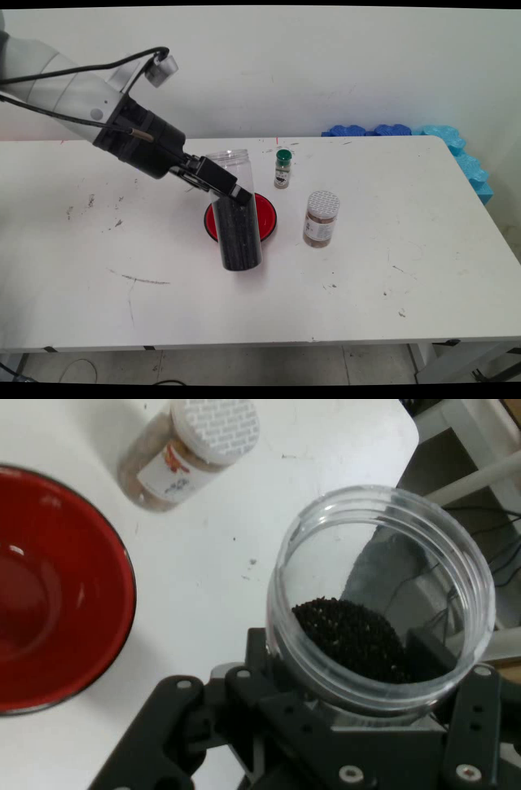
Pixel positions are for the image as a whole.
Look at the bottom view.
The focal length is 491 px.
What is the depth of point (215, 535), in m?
0.467
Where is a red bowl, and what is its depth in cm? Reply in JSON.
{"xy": [48, 602], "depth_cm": 35.2}
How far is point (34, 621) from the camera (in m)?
0.345
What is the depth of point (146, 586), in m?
0.413
